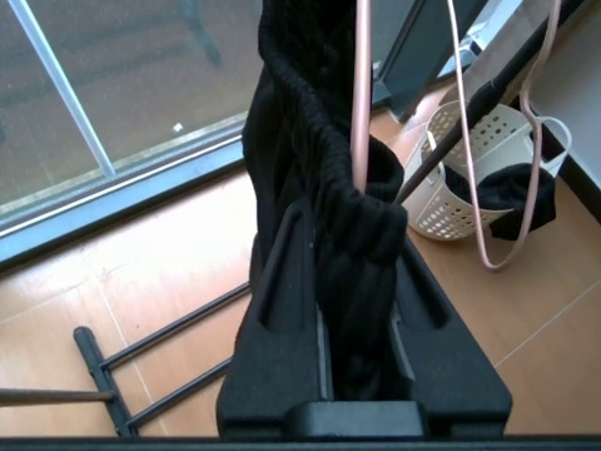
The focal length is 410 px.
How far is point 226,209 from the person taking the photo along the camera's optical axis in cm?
130.6

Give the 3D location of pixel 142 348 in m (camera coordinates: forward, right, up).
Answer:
(1.101, -0.424, -0.331)

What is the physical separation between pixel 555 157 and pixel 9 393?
140.8 cm

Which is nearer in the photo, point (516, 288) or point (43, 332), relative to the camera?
point (43, 332)

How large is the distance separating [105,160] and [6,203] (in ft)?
0.870

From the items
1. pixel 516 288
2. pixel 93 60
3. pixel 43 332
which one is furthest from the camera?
pixel 516 288

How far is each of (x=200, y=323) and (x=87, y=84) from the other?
0.663 meters

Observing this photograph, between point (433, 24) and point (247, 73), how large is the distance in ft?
1.916

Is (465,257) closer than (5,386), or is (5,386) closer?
(5,386)

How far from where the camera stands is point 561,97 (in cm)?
147.4

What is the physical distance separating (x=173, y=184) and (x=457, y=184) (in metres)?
0.982

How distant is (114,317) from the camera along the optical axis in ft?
3.683

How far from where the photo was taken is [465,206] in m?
1.098

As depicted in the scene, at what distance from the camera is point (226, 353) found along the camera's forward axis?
1132 mm

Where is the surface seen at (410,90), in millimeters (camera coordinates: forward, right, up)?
(1472, 396, 487)

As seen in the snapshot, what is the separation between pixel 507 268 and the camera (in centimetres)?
143.1

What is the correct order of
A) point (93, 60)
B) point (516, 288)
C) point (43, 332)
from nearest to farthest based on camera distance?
point (93, 60) → point (43, 332) → point (516, 288)

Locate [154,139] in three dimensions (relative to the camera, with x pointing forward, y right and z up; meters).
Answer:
(1.187, -0.420, 0.248)

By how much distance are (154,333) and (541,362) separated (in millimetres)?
1204

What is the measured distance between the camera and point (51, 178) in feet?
3.560

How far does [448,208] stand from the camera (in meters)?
1.156

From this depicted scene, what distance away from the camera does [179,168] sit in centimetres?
128.6
